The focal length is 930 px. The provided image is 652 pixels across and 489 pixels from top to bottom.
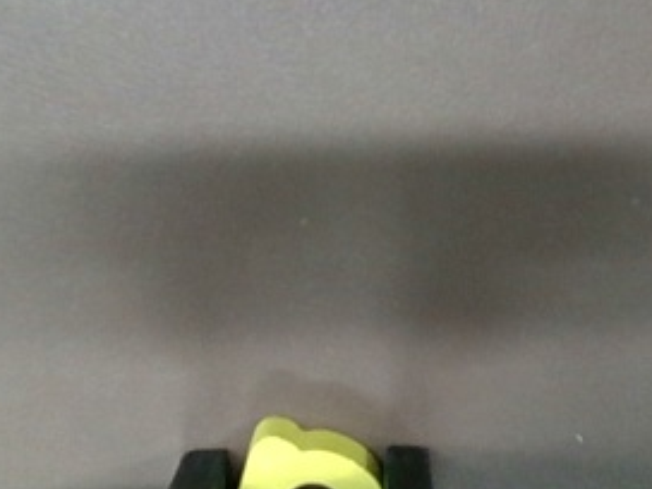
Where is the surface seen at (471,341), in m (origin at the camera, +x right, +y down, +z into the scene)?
(0.024, 0.016, 0.153)

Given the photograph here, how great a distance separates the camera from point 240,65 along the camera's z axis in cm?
14.2

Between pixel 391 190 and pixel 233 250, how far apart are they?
0.027 meters

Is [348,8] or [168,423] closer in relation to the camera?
[348,8]

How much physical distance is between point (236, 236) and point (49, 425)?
46 mm

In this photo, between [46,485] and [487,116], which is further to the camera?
[46,485]

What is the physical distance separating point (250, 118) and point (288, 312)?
0.106 ft

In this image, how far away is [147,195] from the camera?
0.148 metres

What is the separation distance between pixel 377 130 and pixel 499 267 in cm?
3.0

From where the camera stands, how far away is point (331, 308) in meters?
0.153

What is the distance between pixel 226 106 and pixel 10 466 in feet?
0.236

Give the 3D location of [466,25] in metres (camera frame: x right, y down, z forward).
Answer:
(0.021, -0.033, 0.139)

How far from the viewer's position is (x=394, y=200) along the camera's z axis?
0.482ft

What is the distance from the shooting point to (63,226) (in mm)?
150

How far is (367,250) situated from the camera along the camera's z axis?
5.89 inches

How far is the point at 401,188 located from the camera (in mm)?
146

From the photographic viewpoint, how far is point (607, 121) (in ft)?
0.466

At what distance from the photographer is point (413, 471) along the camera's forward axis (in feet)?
0.507

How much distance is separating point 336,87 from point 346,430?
0.057m

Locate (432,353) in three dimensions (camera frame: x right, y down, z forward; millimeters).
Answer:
(18, 18, 154)

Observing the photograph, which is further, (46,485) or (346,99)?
(46,485)
